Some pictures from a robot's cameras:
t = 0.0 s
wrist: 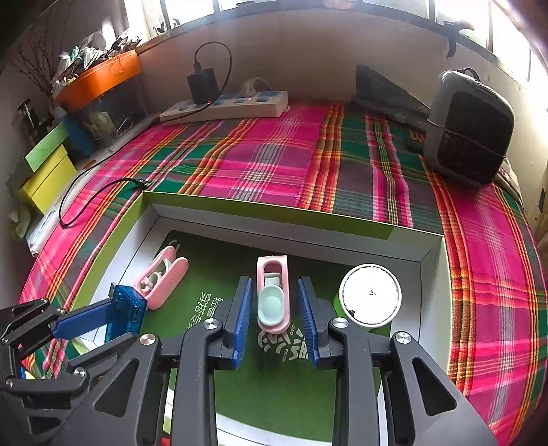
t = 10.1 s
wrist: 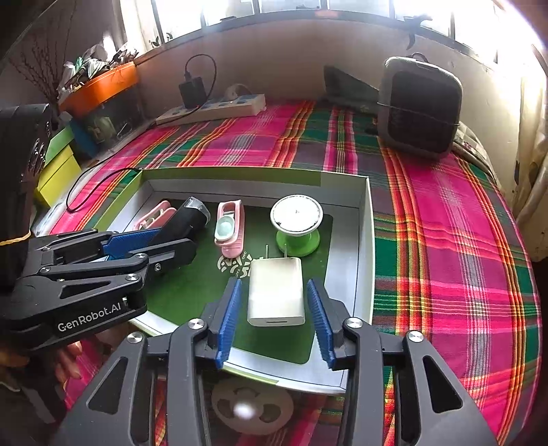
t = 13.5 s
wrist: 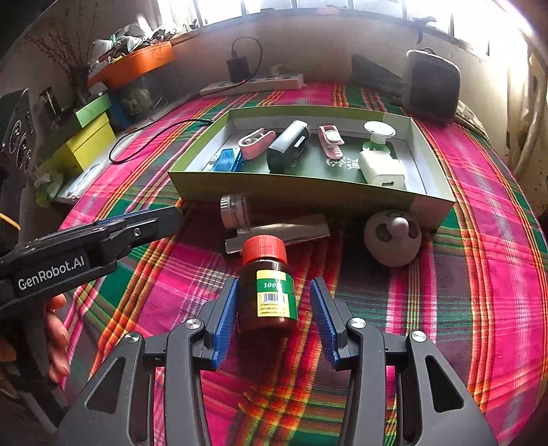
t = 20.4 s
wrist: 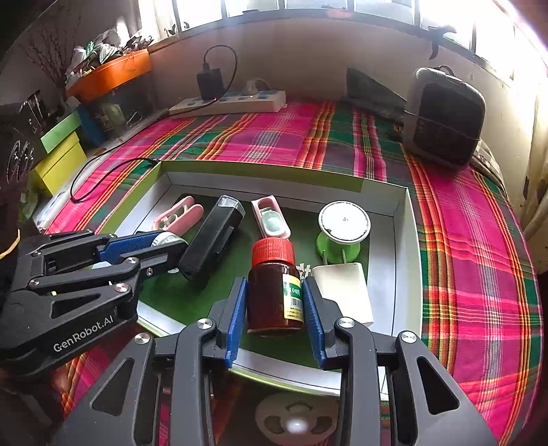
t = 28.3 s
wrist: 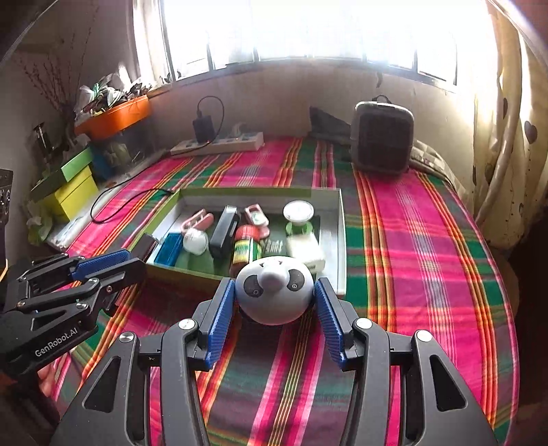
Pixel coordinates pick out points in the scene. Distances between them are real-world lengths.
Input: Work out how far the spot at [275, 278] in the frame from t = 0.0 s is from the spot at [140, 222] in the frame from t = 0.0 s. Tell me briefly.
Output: Close to 13.8 cm.
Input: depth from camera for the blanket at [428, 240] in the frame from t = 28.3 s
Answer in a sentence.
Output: It's 22.6 cm away.
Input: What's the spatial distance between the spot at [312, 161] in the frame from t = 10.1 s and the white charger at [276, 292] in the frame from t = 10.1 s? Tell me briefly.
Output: ~17.0 cm
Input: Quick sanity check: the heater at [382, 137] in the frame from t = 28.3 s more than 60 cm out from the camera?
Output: no
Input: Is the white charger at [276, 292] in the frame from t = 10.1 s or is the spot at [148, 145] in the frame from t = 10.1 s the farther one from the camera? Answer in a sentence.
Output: The more distant is the spot at [148, 145] in the frame from t = 10.1 s.
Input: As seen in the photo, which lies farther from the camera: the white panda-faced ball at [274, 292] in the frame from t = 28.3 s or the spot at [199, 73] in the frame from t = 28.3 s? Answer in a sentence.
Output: The spot at [199, 73] in the frame from t = 28.3 s is farther.
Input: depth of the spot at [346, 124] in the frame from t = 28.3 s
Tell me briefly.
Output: Looks like 43.4 cm.
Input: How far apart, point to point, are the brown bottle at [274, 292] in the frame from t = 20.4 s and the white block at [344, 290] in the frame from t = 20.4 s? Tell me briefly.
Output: approx 4.3 cm
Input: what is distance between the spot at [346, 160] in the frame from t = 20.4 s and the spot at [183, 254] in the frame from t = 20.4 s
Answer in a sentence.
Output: It's about 20.0 cm.
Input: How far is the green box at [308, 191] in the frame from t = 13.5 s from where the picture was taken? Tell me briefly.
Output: Looks like 14.8 cm.
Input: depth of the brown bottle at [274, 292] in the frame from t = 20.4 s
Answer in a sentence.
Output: It's 9.9 cm away.
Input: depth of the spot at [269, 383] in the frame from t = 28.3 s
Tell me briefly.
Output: Depth: 13.8 cm.
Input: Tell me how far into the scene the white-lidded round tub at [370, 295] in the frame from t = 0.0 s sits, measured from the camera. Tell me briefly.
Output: About 9.4 cm.
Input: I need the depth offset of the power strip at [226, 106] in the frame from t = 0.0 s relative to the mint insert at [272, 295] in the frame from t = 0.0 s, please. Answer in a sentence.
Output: It's 19.8 cm deeper.
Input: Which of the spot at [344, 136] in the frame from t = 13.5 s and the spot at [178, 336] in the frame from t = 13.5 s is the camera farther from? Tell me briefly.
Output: The spot at [344, 136] in the frame from t = 13.5 s.
